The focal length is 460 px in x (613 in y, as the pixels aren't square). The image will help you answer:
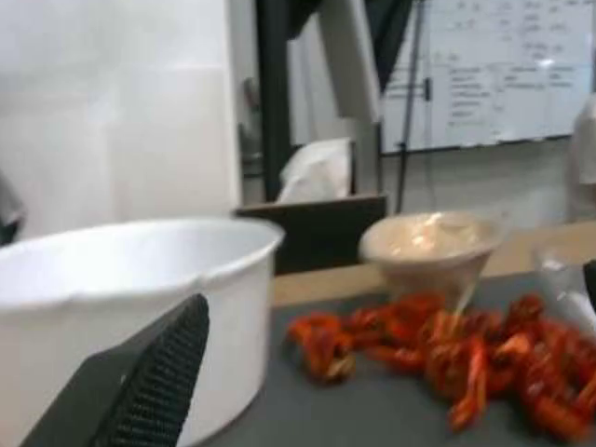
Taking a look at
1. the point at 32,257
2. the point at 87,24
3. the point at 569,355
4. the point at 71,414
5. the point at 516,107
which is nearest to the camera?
the point at 71,414

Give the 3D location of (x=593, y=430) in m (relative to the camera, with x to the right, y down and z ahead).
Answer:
(0.190, 0.100, 0.264)

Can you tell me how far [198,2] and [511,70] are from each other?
7.779 ft

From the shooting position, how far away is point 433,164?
9.023ft

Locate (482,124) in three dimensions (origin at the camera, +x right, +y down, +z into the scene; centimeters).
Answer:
(110.0, -44.2, 259.3)

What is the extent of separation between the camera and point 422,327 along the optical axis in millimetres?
384

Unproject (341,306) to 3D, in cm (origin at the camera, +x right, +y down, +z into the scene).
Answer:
(5.1, 7.2, 51.3)

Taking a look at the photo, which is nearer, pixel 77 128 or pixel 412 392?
pixel 412 392

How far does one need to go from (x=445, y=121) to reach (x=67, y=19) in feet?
7.348

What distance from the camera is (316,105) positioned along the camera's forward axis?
8.924 feet

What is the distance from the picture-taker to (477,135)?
8.531ft

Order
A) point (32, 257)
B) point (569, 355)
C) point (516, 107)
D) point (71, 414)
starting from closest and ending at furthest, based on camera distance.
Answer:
point (71, 414), point (569, 355), point (32, 257), point (516, 107)

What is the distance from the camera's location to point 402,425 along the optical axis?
0.971 ft

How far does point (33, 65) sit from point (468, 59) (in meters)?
2.358

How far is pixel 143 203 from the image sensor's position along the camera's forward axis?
27.51 inches

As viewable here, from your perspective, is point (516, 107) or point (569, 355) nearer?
point (569, 355)

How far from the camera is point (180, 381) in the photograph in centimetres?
10.3

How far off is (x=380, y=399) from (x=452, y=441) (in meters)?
0.065

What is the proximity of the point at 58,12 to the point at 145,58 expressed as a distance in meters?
0.121

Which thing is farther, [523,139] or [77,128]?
[523,139]

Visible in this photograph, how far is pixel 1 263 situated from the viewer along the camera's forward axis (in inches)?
14.68

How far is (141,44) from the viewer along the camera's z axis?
70.9cm

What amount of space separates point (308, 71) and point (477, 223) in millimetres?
2249
